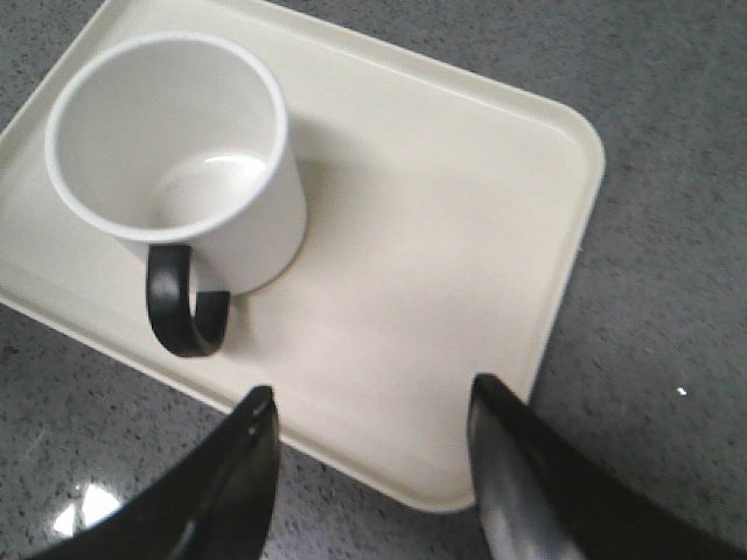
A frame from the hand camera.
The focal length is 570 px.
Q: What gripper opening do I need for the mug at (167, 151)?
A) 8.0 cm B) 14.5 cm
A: A) 8.0 cm
